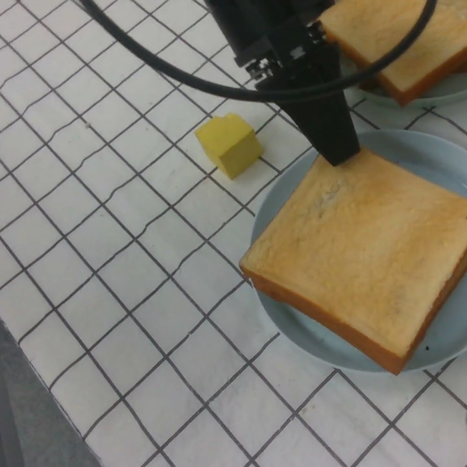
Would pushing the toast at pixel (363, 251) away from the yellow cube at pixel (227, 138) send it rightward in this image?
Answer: yes
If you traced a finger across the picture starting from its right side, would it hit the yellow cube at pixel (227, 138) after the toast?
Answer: yes
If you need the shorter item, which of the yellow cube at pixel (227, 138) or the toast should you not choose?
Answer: the toast
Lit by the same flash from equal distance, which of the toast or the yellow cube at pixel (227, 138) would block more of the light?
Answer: the toast
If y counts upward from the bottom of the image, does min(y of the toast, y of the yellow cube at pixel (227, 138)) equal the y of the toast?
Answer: yes
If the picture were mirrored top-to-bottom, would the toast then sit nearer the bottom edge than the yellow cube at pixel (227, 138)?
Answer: no
